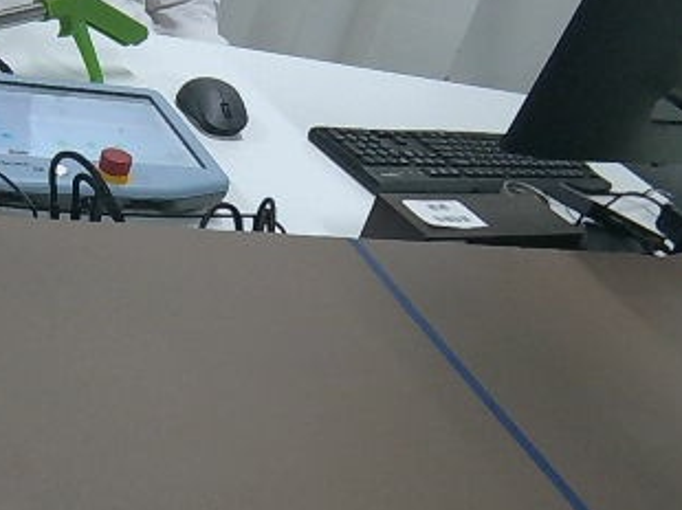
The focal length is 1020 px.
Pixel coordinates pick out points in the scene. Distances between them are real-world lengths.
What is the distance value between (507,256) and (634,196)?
577mm

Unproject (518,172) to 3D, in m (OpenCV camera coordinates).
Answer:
(0.220, -0.102, 1.319)

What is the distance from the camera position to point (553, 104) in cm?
97.7

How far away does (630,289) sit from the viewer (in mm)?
895

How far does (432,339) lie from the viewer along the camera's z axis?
2.289 ft

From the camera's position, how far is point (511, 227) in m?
1.035

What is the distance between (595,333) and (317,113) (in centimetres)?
62.5

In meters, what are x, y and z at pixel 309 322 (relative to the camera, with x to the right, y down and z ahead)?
(-0.021, 0.043, 0.659)

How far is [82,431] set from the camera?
49.0cm

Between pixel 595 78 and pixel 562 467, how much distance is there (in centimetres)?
48.0

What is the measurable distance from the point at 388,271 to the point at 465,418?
0.545 ft

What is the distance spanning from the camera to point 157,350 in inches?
22.56

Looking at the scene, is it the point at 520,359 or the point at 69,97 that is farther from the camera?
the point at 69,97

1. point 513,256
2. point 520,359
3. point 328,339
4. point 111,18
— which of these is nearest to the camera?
point 328,339

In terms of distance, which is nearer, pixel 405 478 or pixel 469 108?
pixel 405 478

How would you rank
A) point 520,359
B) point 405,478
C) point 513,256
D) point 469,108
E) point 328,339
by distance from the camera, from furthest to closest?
point 469,108, point 513,256, point 520,359, point 328,339, point 405,478

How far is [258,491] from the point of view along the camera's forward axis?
0.501 m

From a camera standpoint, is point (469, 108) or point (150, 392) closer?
point (150, 392)

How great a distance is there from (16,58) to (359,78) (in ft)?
1.827

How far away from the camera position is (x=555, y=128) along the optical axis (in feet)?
3.275

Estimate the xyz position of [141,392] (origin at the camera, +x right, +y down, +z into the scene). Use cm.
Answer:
(-10.6, 7.3, 53.4)

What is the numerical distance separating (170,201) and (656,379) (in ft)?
1.439

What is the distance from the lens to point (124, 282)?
2.039 ft
